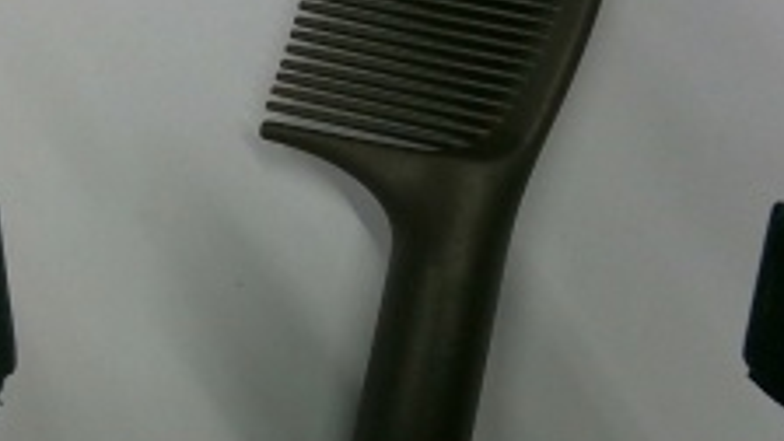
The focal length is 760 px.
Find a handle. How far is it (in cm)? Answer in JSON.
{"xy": [425, 369], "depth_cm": 12.1}
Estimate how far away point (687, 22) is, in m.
0.14
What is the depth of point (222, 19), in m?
0.14
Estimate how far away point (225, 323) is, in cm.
13.5
